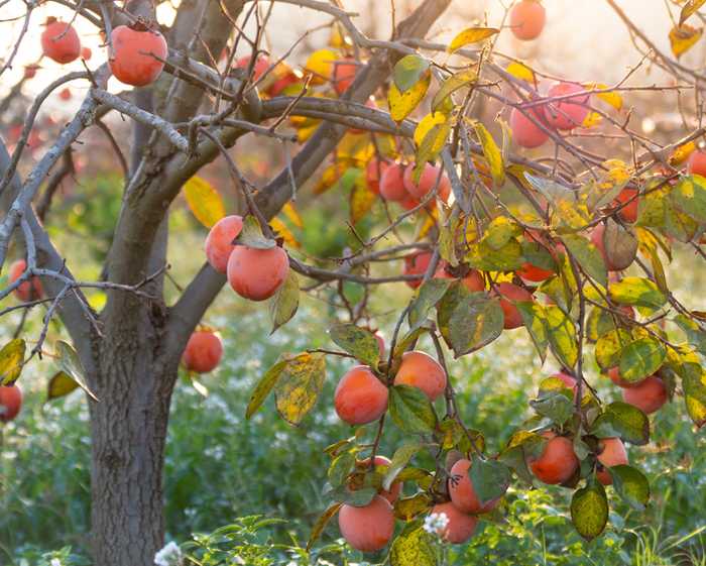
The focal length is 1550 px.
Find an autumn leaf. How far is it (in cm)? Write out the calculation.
Location: (204, 201)
Edge pixels: (190, 179), (216, 221)
Apparent span = sqrt((216 - 190)**2 + (221 - 179)**2) = 49 px
Physical span ~ 7.7 cm
Distance = focal length * physical span / apparent span = 1550 * 7.7 / 49 = 243.6 cm
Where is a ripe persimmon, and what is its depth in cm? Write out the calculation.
Location: (137, 54)
Edge pixels: (135, 26), (139, 86)
Apparent span = sqrt((139 - 135)**2 + (86 - 26)**2) = 60 px
Physical span ~ 7.4 cm
Distance = focal length * physical span / apparent span = 1550 * 7.4 / 60 = 191.2 cm
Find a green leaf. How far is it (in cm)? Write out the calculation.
Location: (300, 386)
Edge pixels: (285, 420), (315, 353)
Apparent span = sqrt((315 - 285)**2 + (420 - 353)**2) = 73 px
Physical span ~ 8.4 cm
Distance = focal length * physical span / apparent span = 1550 * 8.4 / 73 = 178.4 cm
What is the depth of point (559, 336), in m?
1.788
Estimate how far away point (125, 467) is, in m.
2.420
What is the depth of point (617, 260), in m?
1.782
